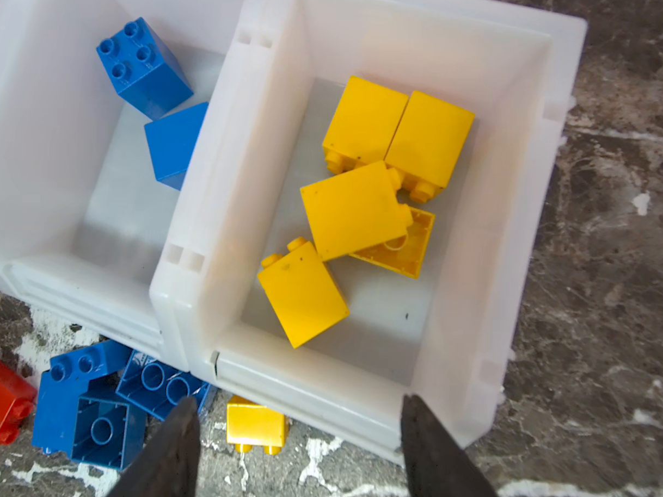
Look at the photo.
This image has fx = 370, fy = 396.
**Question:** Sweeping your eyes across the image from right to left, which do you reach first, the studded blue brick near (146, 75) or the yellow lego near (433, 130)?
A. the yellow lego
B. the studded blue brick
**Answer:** A

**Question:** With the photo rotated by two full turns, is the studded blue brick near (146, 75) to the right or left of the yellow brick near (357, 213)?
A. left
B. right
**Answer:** A

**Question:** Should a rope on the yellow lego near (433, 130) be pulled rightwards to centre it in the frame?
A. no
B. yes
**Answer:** A

